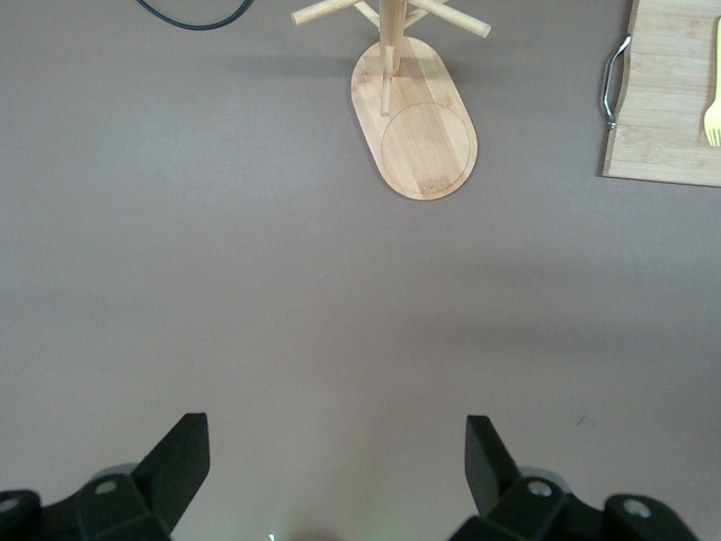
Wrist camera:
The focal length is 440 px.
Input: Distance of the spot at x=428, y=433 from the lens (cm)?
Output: Roughly 66.3 centimetres from the viewpoint.
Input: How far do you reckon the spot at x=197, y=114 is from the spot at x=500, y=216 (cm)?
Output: roughly 44.3 centimetres
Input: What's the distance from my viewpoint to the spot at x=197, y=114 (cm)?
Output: Its depth is about 59.8 centimetres.
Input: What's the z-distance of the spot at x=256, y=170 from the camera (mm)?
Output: Estimated at 608 millimetres.
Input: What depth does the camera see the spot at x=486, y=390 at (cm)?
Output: 65.0 centimetres or so.
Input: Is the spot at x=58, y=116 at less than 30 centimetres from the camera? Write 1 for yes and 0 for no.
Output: 0
